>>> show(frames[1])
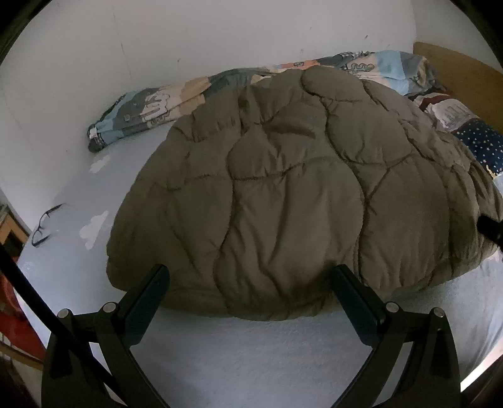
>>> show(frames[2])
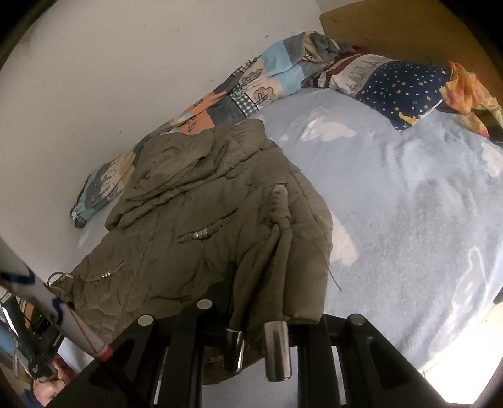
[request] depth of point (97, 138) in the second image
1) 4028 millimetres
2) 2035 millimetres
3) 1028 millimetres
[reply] 3
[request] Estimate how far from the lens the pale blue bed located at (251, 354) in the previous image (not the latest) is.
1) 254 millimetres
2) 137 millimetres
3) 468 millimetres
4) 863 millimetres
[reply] 2
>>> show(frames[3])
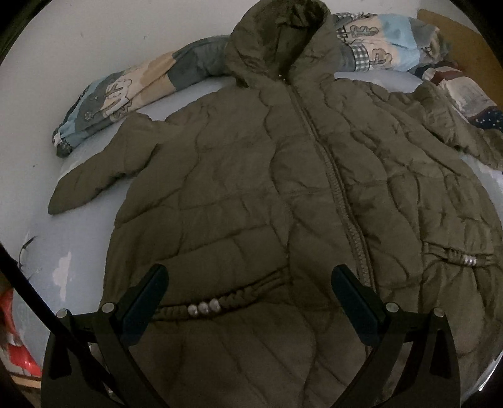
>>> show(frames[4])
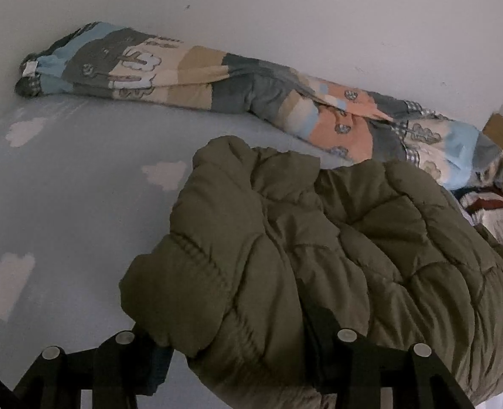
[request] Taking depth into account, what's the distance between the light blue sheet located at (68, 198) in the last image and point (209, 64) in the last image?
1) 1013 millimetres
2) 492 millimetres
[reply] 2
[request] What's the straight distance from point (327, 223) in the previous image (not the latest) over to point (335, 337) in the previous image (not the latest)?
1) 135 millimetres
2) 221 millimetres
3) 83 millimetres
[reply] 3
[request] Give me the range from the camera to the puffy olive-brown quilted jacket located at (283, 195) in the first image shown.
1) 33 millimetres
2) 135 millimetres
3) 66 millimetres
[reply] 2
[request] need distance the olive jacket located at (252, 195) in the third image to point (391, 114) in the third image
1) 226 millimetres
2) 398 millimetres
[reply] 1
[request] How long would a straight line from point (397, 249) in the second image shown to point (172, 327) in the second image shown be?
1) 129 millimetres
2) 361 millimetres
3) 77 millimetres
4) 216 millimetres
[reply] 4
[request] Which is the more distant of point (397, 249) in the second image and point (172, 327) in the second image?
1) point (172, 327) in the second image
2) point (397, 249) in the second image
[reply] 2
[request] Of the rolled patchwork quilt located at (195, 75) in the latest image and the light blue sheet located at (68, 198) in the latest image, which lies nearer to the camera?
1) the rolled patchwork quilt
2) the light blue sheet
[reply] 2
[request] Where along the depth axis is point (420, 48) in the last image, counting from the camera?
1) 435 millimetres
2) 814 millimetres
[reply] 2
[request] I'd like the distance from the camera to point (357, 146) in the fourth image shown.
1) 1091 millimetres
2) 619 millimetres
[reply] 2
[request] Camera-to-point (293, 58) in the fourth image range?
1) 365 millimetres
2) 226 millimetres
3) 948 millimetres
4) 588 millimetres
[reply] 3
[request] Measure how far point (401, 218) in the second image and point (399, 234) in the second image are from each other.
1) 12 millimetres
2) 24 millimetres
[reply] 2
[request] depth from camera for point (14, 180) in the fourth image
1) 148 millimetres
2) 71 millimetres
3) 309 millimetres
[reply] 3
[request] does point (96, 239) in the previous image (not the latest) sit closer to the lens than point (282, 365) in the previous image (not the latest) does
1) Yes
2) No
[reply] 2
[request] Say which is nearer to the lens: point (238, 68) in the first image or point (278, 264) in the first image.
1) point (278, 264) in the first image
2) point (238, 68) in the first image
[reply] 1
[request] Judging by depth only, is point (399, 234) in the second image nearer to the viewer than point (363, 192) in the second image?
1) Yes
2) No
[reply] 1
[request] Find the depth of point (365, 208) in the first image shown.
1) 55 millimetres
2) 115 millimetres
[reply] 2
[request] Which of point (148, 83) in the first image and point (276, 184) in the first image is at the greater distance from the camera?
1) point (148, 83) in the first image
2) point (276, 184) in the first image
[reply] 1
